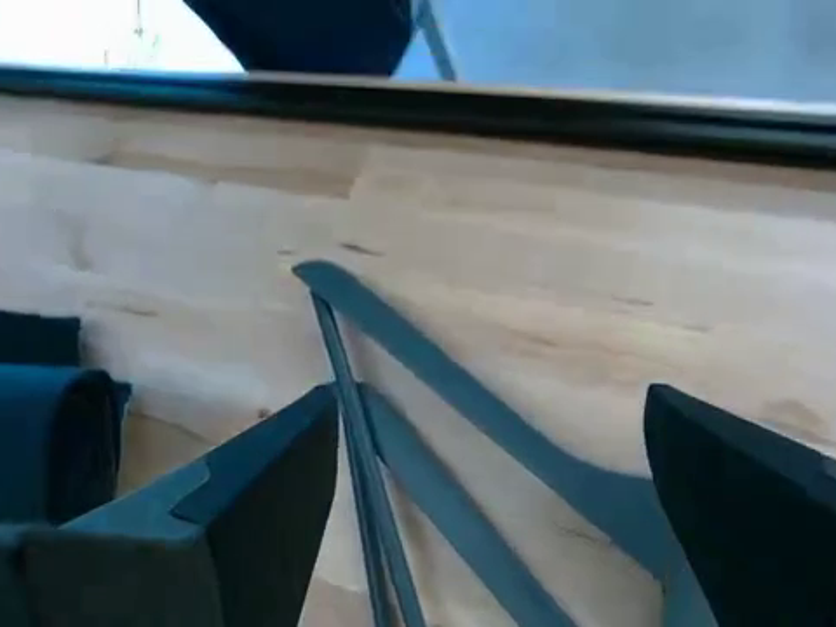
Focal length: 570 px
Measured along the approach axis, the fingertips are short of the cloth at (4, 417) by fourteen centimetres.
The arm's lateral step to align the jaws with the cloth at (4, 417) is twenty-three centimetres left.
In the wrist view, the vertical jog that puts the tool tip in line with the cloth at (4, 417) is nine centimetres down.
